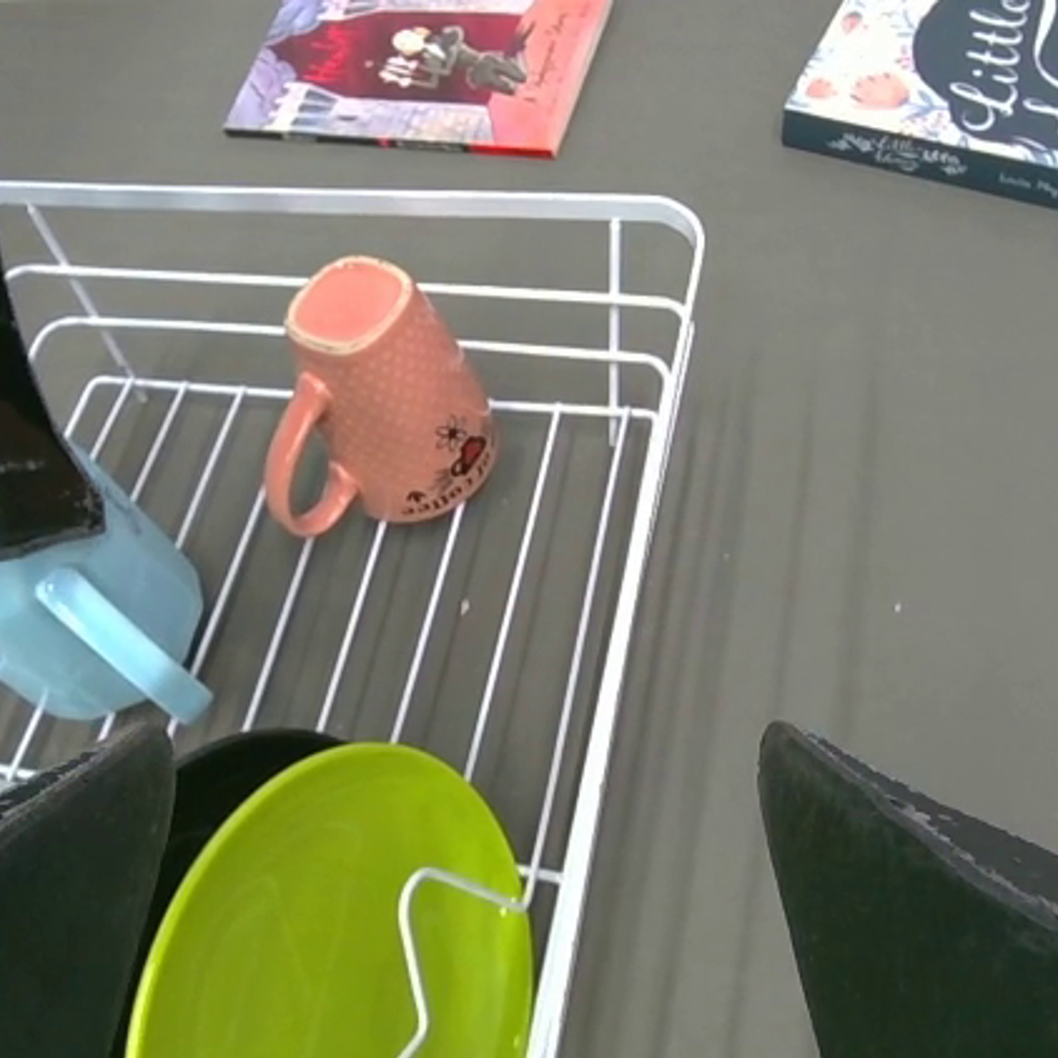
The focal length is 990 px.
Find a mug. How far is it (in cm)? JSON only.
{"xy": [384, 387], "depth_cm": 34.3}
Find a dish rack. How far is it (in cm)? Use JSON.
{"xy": [470, 638], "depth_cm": 39.8}
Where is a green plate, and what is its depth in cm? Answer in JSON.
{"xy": [274, 1009], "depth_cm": 24.8}
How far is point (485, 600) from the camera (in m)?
0.404
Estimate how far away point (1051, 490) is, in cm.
38.4
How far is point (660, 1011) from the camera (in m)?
0.327
